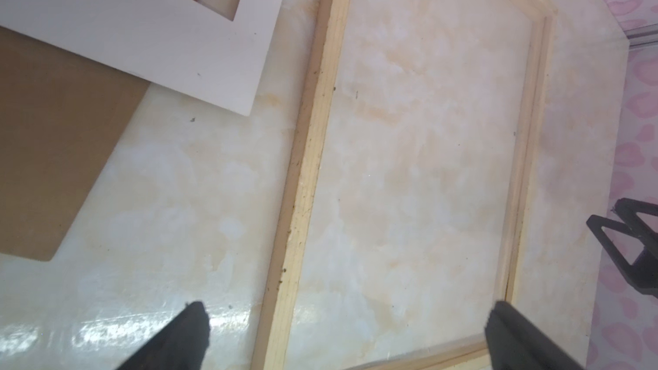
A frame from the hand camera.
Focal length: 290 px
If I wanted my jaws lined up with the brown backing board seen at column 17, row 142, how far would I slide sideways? Best guess: 151 mm left.
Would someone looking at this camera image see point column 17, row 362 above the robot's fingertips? No.
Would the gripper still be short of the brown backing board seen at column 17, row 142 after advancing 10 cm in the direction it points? no
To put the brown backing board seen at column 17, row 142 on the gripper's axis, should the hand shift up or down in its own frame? It's up in the gripper's frame.
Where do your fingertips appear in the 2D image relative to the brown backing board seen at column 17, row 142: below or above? The fingertips appear below the brown backing board seen at column 17, row 142 in the 2D image.
